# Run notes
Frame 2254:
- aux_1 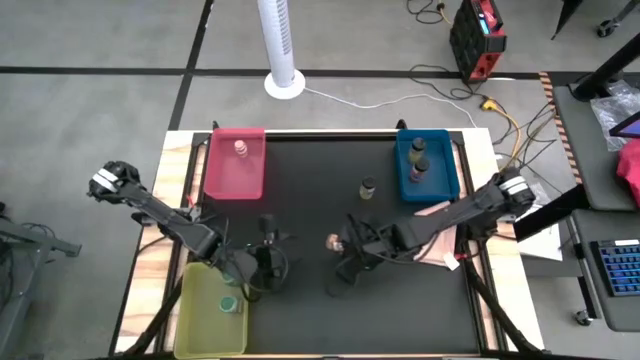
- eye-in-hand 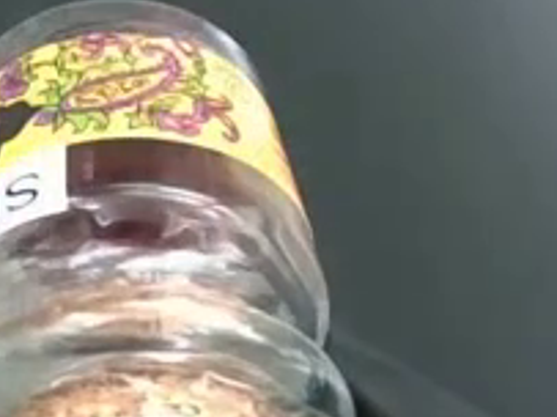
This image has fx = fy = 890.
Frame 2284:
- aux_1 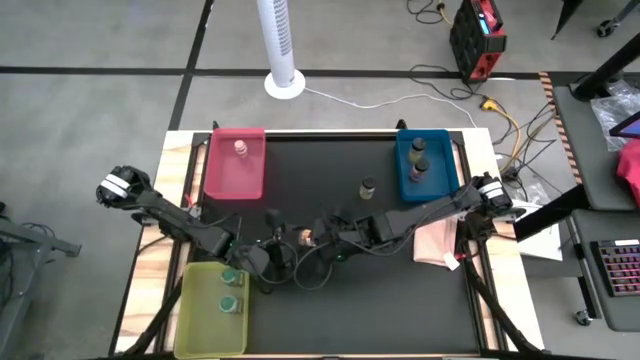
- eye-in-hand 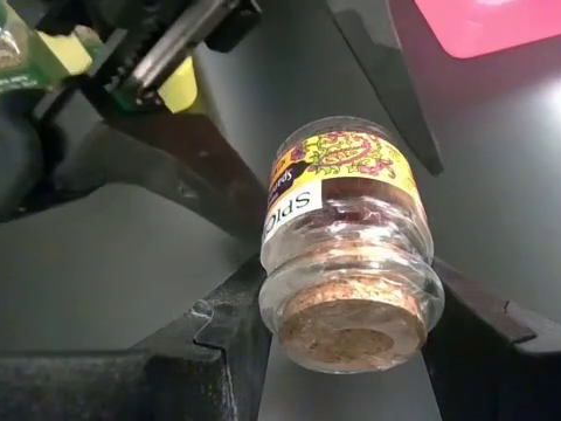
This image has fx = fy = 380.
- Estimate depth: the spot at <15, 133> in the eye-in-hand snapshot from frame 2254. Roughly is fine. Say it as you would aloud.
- Nine centimetres
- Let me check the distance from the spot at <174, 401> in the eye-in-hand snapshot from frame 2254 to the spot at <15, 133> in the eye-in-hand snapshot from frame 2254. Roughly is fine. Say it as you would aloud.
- Four centimetres
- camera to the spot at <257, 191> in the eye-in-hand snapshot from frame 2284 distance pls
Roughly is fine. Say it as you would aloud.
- Fourteen centimetres
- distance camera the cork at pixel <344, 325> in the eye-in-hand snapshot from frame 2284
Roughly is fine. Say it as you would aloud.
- Seven centimetres
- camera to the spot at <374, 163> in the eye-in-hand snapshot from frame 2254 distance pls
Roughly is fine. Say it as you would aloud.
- Twenty-eight centimetres
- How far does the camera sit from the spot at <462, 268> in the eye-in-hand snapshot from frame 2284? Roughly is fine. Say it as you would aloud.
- Twenty-seven centimetres
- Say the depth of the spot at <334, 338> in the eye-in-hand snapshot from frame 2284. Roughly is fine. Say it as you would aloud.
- Eight centimetres
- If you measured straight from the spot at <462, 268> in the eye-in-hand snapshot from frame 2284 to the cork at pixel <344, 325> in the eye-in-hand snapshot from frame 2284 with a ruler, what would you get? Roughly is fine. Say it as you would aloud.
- Twenty-three centimetres
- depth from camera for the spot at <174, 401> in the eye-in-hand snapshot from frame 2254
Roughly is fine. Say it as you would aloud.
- Seven centimetres
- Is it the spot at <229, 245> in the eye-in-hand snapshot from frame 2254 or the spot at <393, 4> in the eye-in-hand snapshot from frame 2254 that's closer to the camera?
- The spot at <229, 245> in the eye-in-hand snapshot from frame 2254
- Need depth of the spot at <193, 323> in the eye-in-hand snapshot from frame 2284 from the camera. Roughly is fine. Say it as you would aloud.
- Seven centimetres
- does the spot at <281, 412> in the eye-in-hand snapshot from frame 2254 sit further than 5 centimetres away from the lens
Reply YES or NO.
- YES
